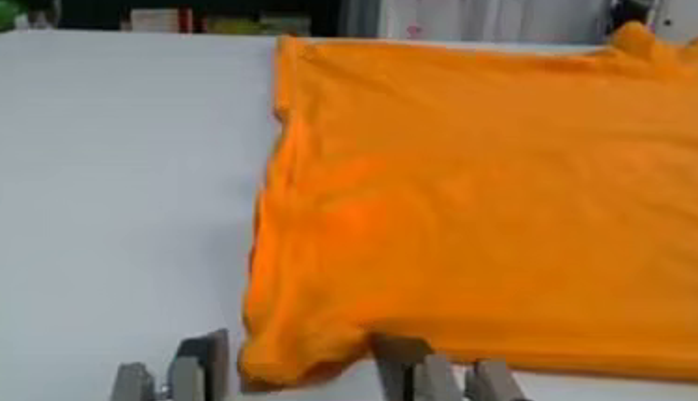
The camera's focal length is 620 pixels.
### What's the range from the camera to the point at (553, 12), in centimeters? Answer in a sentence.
The distance between the lens and the point at (553, 12) is 198.2 centimeters.

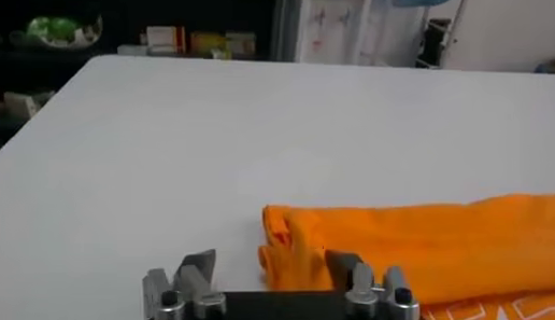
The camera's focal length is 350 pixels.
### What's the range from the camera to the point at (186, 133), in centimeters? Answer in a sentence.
The distance between the lens and the point at (186, 133) is 40.8 centimeters.

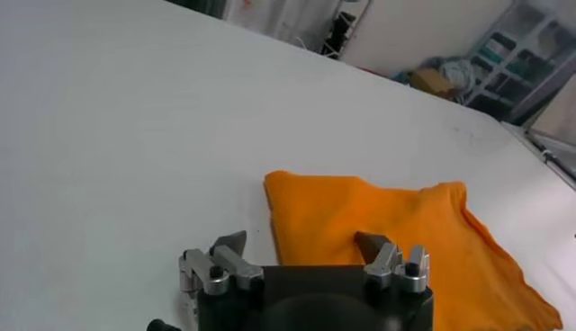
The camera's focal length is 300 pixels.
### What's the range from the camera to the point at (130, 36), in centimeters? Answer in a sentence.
The distance between the lens and the point at (130, 36) is 34.0 centimeters.

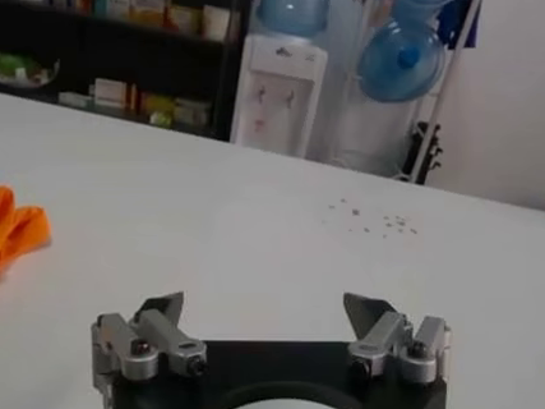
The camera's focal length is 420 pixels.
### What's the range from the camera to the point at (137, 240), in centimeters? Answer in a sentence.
The distance between the lens and the point at (137, 240) is 37.1 centimeters.

